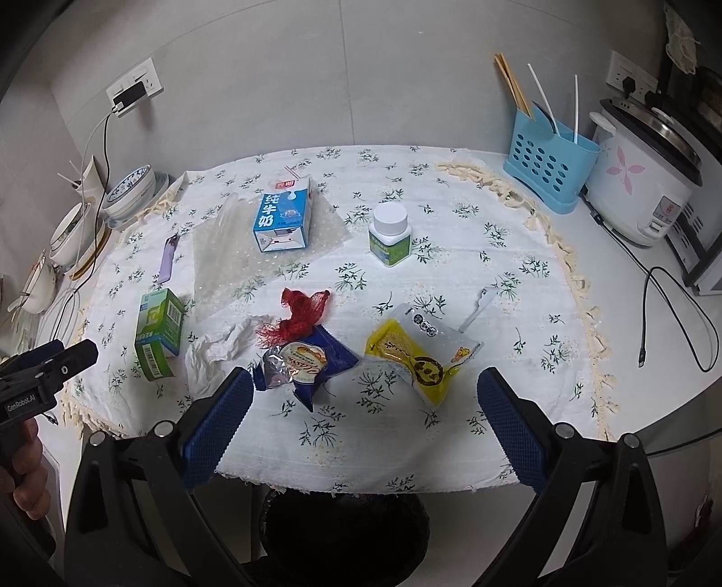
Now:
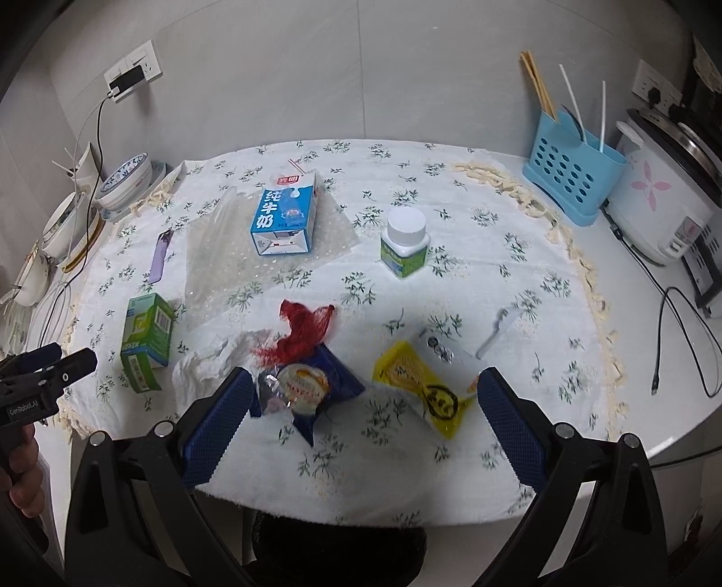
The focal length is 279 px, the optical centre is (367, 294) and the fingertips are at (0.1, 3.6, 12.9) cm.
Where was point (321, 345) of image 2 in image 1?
[318, 325]
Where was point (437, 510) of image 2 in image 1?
[430, 475]
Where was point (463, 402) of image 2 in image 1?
[448, 371]
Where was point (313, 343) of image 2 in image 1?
[311, 323]
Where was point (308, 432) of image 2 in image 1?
[308, 400]
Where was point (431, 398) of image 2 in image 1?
[418, 367]
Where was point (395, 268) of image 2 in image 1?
[383, 257]
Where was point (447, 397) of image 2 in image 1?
[433, 367]
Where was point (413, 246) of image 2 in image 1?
[396, 235]
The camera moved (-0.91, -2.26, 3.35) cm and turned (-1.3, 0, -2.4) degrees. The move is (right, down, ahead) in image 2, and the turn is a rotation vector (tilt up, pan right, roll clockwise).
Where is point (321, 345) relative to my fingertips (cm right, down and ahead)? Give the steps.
Same point in image 1: (318, 325)
Lens distortion: small
Corrected for the turn = (318, 325) rotated by (1.3, 0, 2.4) degrees = (317, 317)
Parallax in y = 317 - 345 = -28 px
Pixels from centre = 317 - 294 = 23 px
Depth = (focal length * move down - pixels from centre * move ahead) / parallax = (279 * (-2.26) - 23 * 3.35) / (-28) = (-630.54 - 77.05) / (-28) = -707.59 / (-28) = 25.3 cm
Right of the camera = (x - centre x) * depth / focal length = (321 - 367) * 25.3 / 279 = -4.2 cm
Down from the camera = (y - centre y) * depth / focal length = (345 - 294) * 25.3 / 279 = 4.6 cm
Offset = (right, down, depth) - fingertips = (-4.2, 4.6, 25.3) - (0.1, 3.6, 12.9) = (-4.3, 1.0, 12.4) cm
Between the fingers? no
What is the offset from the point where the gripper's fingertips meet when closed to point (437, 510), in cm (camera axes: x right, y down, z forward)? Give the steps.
Same point in image 1: (430, 475)
Lens distortion: too large to triangulate
Estimated depth: about 17.6 cm
Right of the camera: about 5.9 cm
Down from the camera: about 18.1 cm
Offset = (right, down, depth) - fingertips = (5.9, 18.1, 17.6) - (0.1, 3.6, 12.9) = (5.8, 14.5, 4.7) cm
Between the fingers? no
